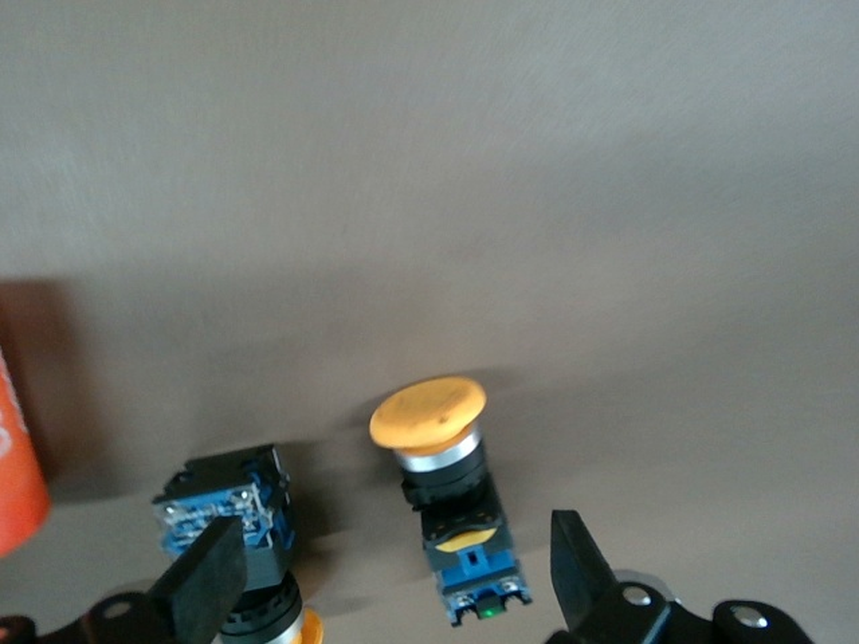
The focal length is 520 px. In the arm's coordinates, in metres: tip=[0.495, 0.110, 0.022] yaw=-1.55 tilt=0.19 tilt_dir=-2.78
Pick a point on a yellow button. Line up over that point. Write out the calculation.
Yellow button: at (427, 412)
Where the gripper would land: (400, 502)
Error right in the picture ~ 0.010 m
Error up in the picture ~ 0.033 m
Picture right, in the arm's axes = (cos(yaw), sin(yaw)) = (cos(-1.55), sin(-1.55)) = (0.021, -1.000)
Picture up, in the arm's axes = (-sin(yaw), cos(yaw)) = (1.000, 0.021)
Move = error right * picture right + error up * picture up = 0.010 * (0.021, -1.000) + 0.033 * (1.000, 0.021) = (0.033, -0.009) m
New position = tip + move = (0.495, 0.110) + (0.033, -0.009) = (0.528, 0.101) m
Length of the move = sqrt(0.033**2 + (-0.009)**2) = 0.034 m
Lined up to begin with (within 0.02 m)? 0.034 >= 0.02, so no
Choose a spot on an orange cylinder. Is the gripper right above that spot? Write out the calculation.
Orange cylinder: at (24, 502)
Where the gripper would land: (400, 502)
Error right in the picture ~ -0.118 m
Error up in the picture ~ 0.009 m
Picture right, in the arm's axes = (cos(yaw), sin(yaw)) = (cos(-1.55), sin(-1.55)) = (0.021, -1.000)
Picture up, in the arm's axes = (-sin(yaw), cos(yaw)) = (1.000, 0.021)
Move = error right * picture right + error up * picture up = -0.118 * (0.021, -1.000) + 0.009 * (1.000, 0.021) = (0.007, 0.118) m
New position = tip + move = (0.495, 0.110) + (0.007, 0.118) = (0.502, 0.228) m
Length of the move = sqrt(0.007**2 + 0.118**2) = 0.118 m
Lined up (within 0.02 m)? 0.118 >= 0.02, so no
